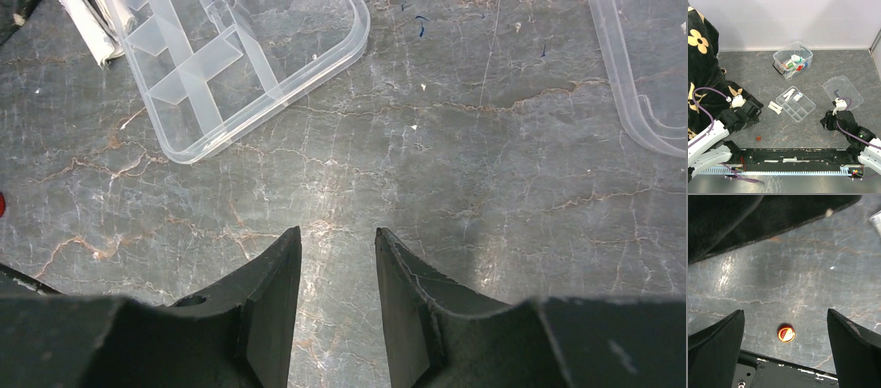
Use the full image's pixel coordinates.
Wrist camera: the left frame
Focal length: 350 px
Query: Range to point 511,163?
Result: 0.187 m
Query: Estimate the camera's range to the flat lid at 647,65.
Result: 0.169 m
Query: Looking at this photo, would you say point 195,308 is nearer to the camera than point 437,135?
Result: yep
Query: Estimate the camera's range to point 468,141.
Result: 0.194 m
